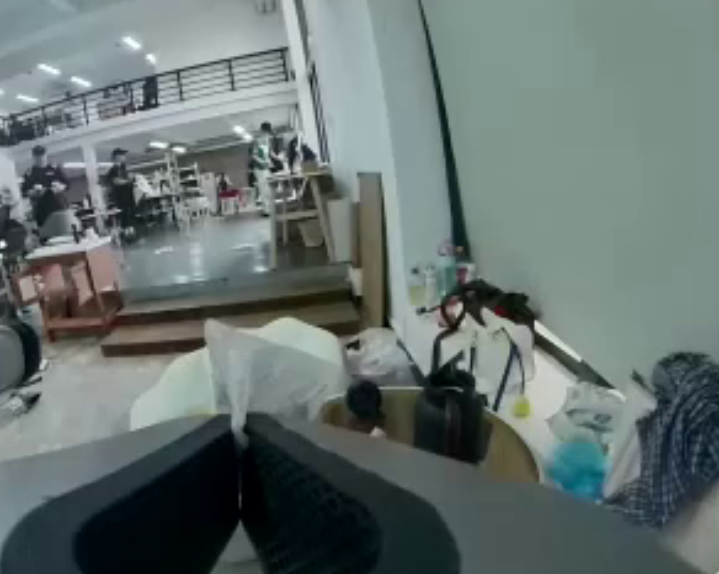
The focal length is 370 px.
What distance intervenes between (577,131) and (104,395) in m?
2.37

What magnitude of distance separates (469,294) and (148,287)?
256.4cm

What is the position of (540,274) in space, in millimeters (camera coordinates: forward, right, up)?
(1191, 567, 29)

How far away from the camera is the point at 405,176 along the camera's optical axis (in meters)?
1.67

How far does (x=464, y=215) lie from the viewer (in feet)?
5.54

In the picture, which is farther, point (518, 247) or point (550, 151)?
point (518, 247)

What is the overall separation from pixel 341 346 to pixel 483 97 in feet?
3.26

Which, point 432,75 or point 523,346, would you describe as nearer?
point 523,346

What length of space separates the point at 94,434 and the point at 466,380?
1.69 m

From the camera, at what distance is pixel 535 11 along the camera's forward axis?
2.704 feet

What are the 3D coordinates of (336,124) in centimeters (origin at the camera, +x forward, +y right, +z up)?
(297.9, -14.8, 135.0)

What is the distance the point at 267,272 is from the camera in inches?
122.99

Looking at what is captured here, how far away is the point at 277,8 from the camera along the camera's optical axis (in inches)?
179.33

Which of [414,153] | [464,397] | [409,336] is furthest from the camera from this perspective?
[409,336]

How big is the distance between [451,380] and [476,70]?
3.486ft

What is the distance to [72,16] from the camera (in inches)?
72.07

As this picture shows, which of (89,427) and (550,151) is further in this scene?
(89,427)

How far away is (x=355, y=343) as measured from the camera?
170.0cm

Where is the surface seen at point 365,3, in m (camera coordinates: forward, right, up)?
(1.425, 0.099, 1.238)

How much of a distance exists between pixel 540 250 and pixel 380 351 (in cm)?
72.9

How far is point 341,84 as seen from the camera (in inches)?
95.89

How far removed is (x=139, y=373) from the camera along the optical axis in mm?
2030

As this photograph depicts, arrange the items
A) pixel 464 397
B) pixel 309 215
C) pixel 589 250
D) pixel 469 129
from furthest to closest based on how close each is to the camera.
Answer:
pixel 309 215 > pixel 469 129 > pixel 589 250 > pixel 464 397
